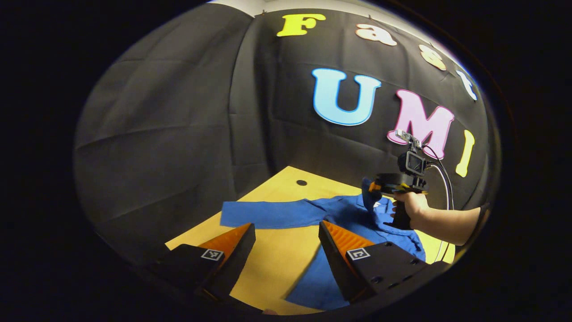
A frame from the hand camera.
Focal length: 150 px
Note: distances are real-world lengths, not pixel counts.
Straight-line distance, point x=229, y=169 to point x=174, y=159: 14.7 in.
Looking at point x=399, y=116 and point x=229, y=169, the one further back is point x=229, y=169.
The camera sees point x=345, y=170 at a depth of 28.2 in.
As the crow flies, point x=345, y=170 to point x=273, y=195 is 16.3 in.
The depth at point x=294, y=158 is 32.8 in.
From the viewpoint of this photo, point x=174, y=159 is 21.1 in away.
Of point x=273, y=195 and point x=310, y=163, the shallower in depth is point x=273, y=195.
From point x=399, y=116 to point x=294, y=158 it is 25.3 in.
